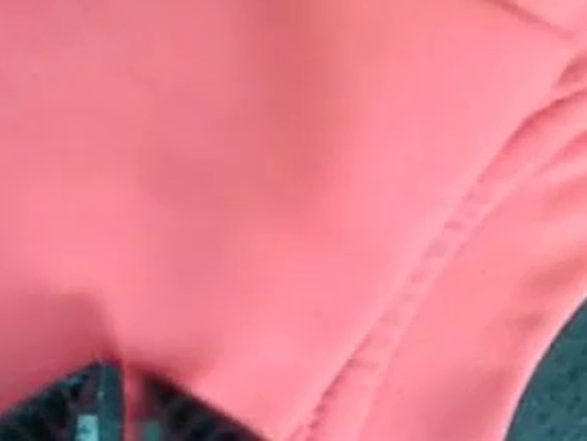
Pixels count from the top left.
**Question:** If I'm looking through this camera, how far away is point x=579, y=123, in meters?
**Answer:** Its depth is about 0.134 m.

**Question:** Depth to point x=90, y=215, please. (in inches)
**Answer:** Approximately 5.2 in.

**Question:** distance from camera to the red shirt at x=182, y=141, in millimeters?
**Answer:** About 133 mm.

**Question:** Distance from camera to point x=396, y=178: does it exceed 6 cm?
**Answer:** yes

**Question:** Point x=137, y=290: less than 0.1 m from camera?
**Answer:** no

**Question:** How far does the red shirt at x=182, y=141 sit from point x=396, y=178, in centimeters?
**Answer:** ~3.1 cm

